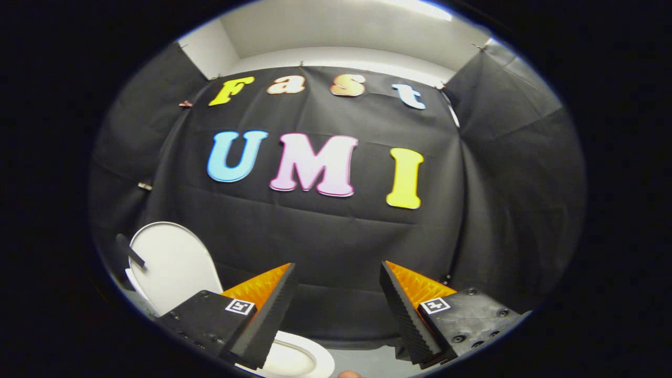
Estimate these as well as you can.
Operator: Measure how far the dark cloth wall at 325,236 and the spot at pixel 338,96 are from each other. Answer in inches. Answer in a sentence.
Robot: The direct distance between the dark cloth wall at 325,236 and the spot at pixel 338,96 works out to 29.1 in.
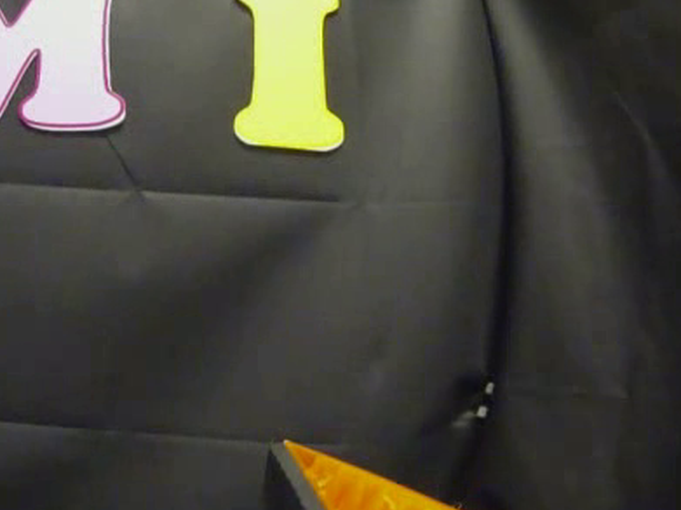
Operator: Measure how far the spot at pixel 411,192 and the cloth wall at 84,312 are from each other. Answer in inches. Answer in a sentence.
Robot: The direct distance between the spot at pixel 411,192 and the cloth wall at 84,312 works out to 16.5 in.
